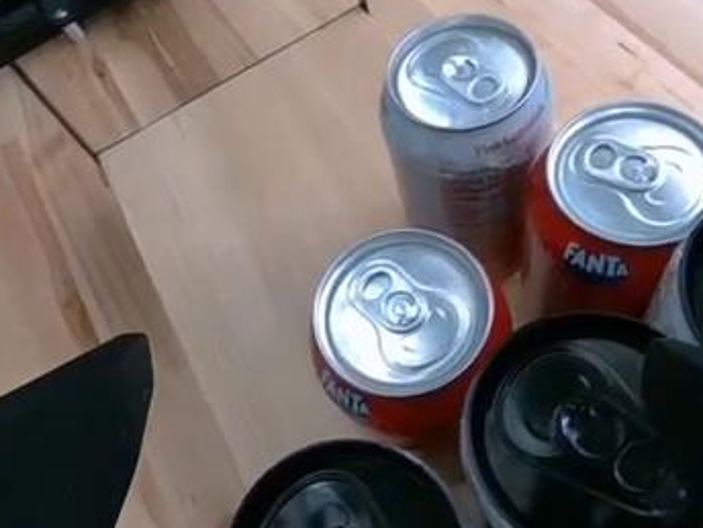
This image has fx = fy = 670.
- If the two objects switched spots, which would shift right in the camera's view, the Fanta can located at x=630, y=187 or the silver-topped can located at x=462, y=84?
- the silver-topped can
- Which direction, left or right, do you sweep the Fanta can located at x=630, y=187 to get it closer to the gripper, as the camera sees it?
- left
